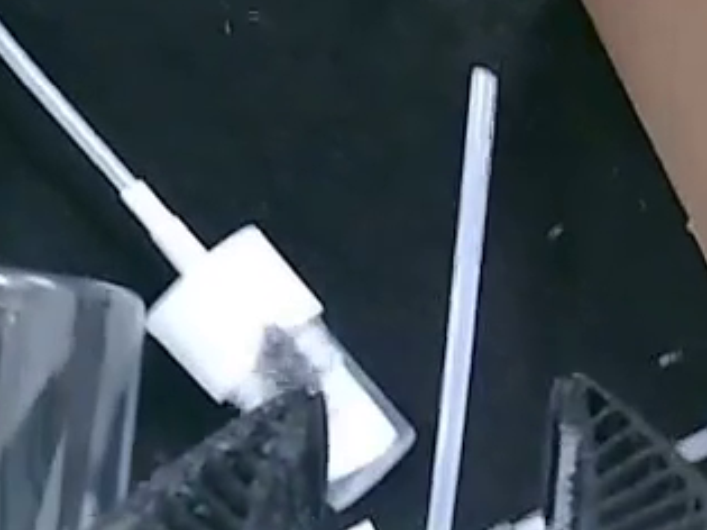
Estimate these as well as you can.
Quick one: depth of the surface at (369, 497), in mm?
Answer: Somewhere near 167 millimetres.
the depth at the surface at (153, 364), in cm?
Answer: That's 17.2 centimetres.
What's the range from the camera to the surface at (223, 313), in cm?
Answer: Approximately 15.4 centimetres.
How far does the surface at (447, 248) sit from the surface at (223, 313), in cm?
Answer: About 4.2 centimetres apart.
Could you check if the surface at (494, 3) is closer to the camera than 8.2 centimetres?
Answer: no
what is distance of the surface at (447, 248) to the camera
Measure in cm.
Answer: It's about 17.4 centimetres away.
